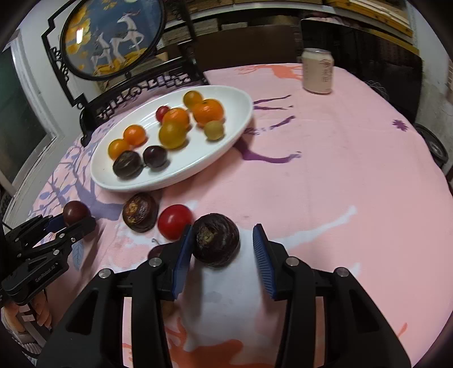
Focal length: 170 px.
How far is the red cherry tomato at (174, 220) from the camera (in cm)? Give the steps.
Actual size ≈ 3.2 cm
Edge pixels: (162, 235), (186, 206)
Apparent size = √((186 − 162)² + (235 − 206)²) = 38 px
Distance from the camera = focal length × actual size ÷ apparent size = 170 × 3.2 ÷ 38 = 14.3 cm
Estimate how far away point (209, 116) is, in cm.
22.1
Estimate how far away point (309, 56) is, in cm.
22.8
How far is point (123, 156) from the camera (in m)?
0.196
